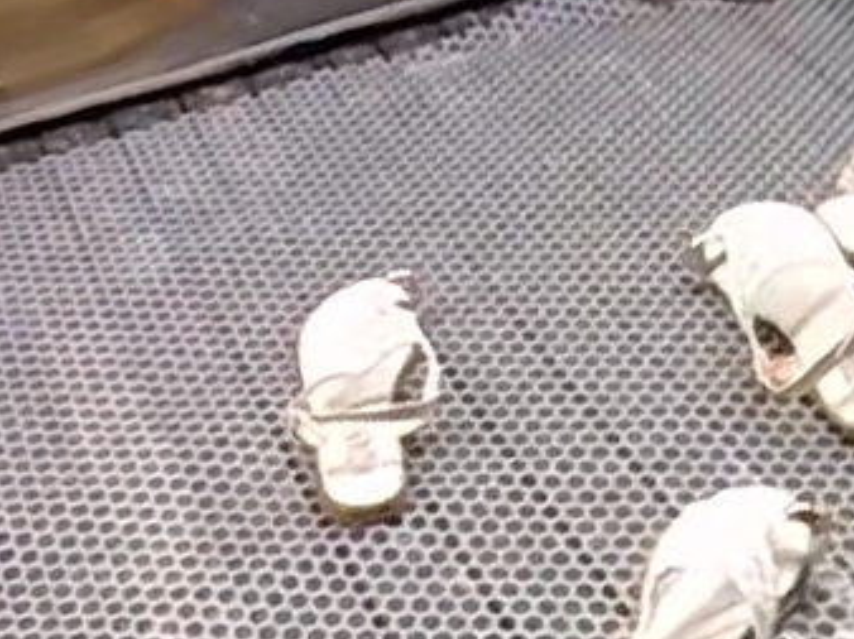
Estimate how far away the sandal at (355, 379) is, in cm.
104.3
